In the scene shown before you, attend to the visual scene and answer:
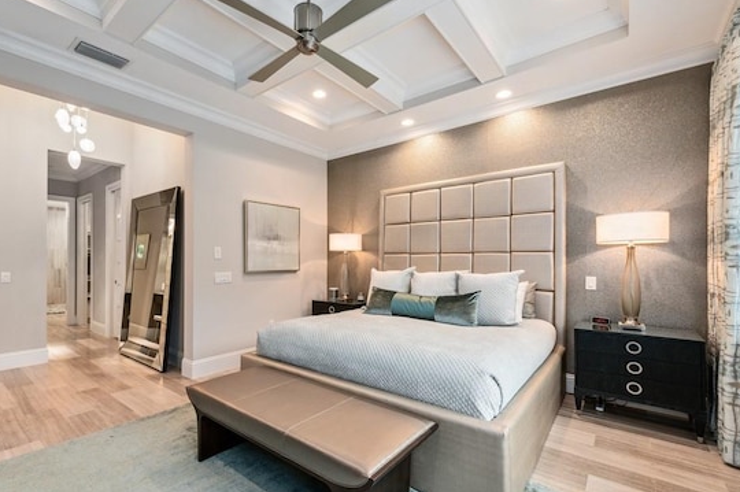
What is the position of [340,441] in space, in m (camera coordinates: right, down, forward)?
(-0.13, 0.83, 1.45)

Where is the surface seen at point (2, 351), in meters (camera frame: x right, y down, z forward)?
(-4.12, 1.18, 3.59)

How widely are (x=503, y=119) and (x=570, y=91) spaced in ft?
1.95

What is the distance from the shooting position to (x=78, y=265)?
602 cm

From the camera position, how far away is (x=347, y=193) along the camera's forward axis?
16.4 feet

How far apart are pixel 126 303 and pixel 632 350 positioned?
5521 millimetres

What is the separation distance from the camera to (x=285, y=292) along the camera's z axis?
454 cm

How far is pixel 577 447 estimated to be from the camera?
7.74 feet

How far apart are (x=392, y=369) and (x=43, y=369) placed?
414 centimetres

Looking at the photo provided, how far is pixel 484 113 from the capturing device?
3.87 meters

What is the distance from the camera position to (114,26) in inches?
93.5

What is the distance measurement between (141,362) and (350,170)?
11.7ft

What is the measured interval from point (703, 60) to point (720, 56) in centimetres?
28

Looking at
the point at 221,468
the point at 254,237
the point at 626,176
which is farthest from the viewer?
the point at 254,237

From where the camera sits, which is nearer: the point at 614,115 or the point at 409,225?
the point at 614,115

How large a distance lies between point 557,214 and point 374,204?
7.02 ft

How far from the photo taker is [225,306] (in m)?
3.81

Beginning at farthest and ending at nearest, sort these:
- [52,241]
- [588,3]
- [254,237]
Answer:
1. [52,241]
2. [254,237]
3. [588,3]

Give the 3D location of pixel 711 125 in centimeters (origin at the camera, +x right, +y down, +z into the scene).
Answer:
(238, -83, 273)

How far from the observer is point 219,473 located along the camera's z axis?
1.89 metres

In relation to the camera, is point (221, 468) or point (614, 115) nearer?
point (221, 468)

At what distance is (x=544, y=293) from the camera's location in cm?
338
